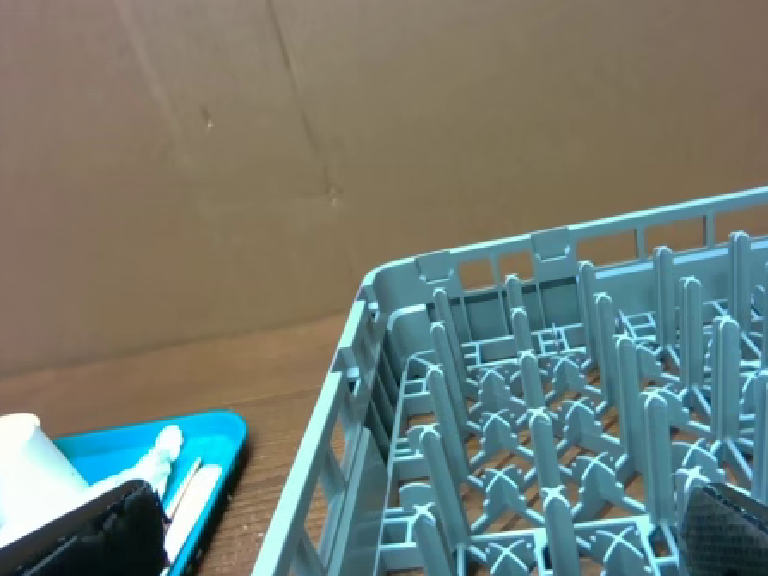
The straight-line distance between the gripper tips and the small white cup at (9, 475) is 37.6 centimetres.
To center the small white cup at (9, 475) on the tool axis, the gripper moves 26.6 centimetres left and 17.3 centimetres down.
